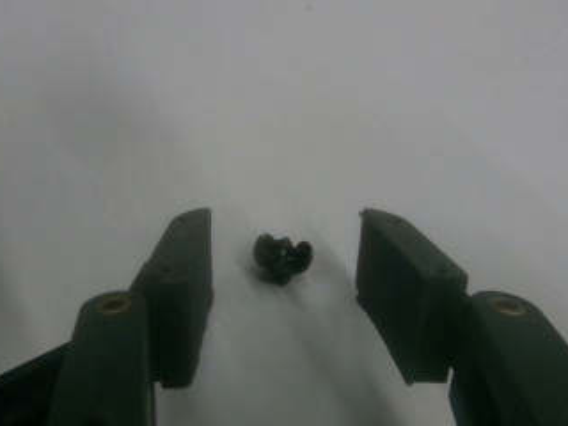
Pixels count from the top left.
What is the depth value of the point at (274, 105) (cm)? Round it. 16
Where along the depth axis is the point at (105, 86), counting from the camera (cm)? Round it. 16
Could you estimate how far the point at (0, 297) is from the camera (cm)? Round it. 11
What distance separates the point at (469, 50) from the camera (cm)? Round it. 19
